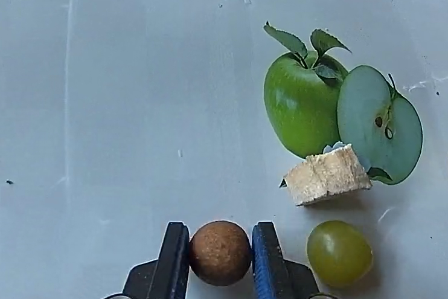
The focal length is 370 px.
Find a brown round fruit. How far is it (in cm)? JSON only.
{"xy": [218, 247], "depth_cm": 11.3}
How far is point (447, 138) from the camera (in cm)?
18.3
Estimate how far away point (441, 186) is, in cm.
16.9
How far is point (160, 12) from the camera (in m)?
0.159
